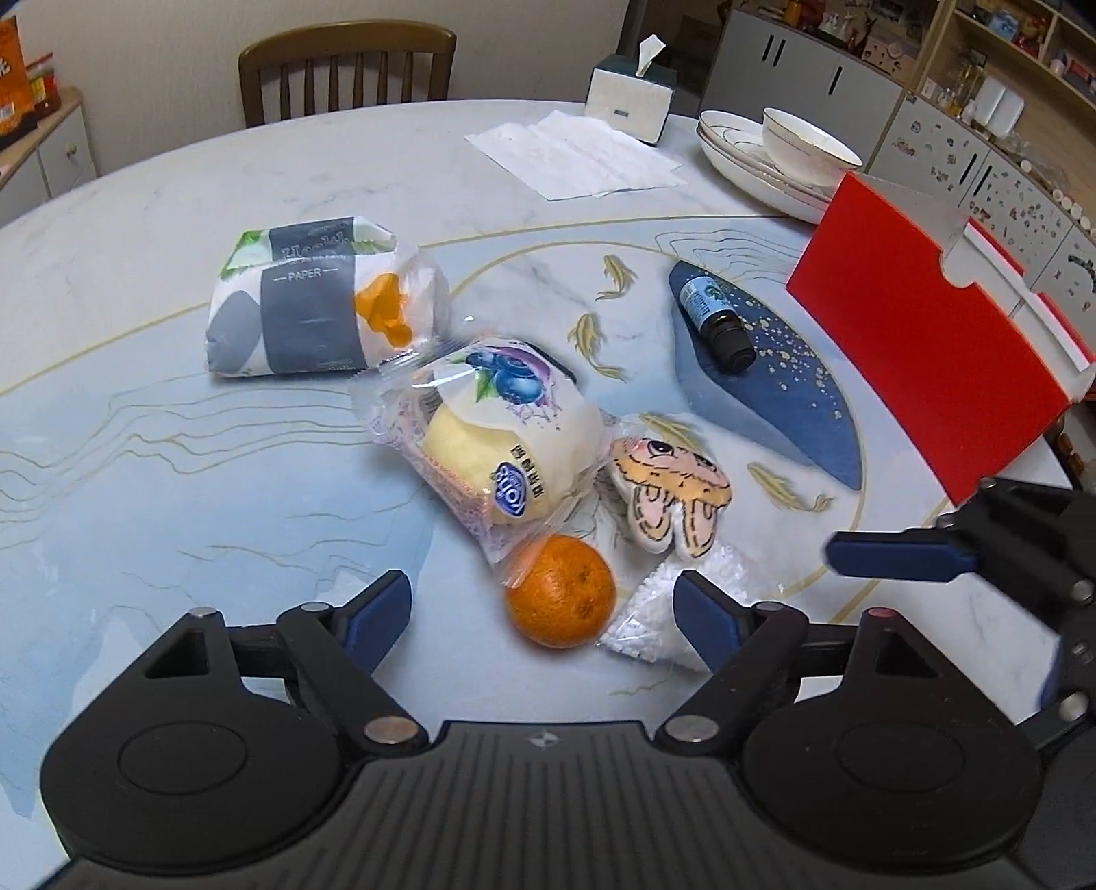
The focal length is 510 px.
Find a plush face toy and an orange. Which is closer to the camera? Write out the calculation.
Plush face toy: at (675, 489), depth ≈ 17.9 cm
Orange: at (561, 606), depth ≈ 14.8 cm
Comparison: 14.8 < 17.9
Answer: orange
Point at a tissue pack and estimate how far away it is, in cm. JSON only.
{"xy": [633, 103], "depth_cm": 43.6}
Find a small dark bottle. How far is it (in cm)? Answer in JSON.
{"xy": [702, 298], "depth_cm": 27.1}
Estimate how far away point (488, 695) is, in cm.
15.6
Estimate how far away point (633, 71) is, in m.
0.423
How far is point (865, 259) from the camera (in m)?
0.269
